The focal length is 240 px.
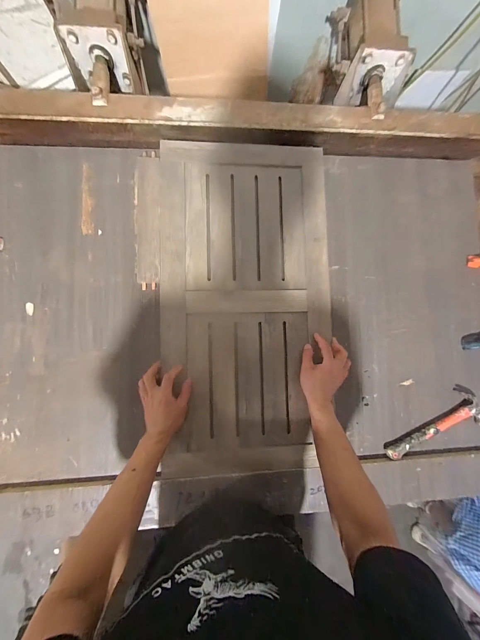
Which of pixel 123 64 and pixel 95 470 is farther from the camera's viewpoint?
pixel 123 64

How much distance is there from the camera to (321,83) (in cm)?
89.9

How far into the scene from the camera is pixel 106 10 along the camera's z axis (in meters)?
0.515

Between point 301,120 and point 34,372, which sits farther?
point 301,120

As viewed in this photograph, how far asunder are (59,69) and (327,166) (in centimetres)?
83.1

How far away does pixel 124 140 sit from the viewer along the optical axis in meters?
0.576

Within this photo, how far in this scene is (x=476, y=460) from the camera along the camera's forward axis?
1.848 ft

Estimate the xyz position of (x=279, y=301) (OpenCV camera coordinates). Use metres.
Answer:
(0.094, -0.043, 0.571)

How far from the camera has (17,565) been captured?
3.692 feet

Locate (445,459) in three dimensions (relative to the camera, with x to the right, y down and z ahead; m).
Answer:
(0.484, 0.327, 0.561)

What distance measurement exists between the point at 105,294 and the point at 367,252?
2.116 feet

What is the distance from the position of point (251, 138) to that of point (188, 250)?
1.162 feet

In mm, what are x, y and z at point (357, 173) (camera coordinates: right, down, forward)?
(309, -387, 629)

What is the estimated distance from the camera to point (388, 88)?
0.640 m

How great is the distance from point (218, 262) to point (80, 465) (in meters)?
0.534

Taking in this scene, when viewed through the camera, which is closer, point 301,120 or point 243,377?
point 243,377

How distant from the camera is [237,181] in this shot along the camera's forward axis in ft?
1.877

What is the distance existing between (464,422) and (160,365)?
0.736m

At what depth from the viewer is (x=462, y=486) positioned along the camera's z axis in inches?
21.88

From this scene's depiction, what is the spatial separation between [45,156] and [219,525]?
2.911ft

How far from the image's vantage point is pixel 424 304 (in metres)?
0.611
